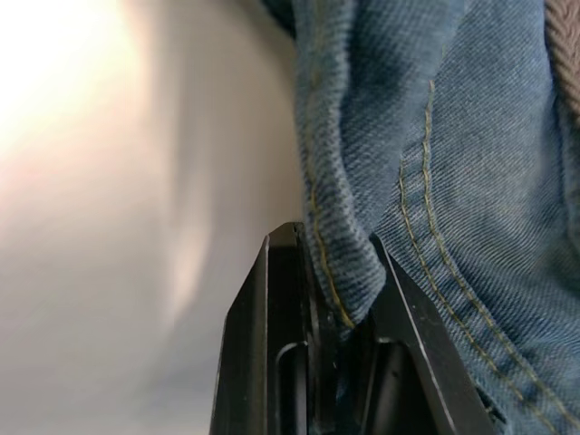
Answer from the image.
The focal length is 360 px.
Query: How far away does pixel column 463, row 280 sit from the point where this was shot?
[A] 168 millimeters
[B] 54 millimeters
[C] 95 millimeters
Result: C
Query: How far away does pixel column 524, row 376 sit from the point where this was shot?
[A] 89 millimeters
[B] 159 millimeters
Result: A
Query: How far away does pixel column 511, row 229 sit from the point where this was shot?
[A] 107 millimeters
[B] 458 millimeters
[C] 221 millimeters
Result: A
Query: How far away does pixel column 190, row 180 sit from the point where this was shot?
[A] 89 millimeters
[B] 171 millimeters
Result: A
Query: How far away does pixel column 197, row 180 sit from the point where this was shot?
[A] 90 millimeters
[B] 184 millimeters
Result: A
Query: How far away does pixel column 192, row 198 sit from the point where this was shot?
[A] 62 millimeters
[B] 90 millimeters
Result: B
